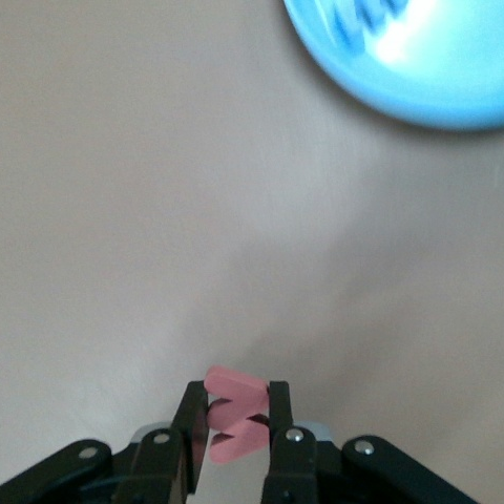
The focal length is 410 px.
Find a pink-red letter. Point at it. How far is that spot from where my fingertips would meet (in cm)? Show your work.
Where the fingertips would meet: at (238, 401), depth ≈ 16.4 cm
Pink-red letter: at (234, 425), depth ≈ 15.1 cm
Forward = object depth - fingertip depth = 15.1 - 16.4 = -1.3 cm
Right of the fingertips ≈ 0.0 cm
Down from the fingertips ≈ 0.5 cm
Straight-line distance = sqrt(forward^2 + right^2 + down^2) = sqrt((-1.3)^2 + 0.0^2 + 0.5^2) = 1.4 cm
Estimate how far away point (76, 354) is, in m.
0.269
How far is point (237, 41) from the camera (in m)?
0.236
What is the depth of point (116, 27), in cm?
24.6
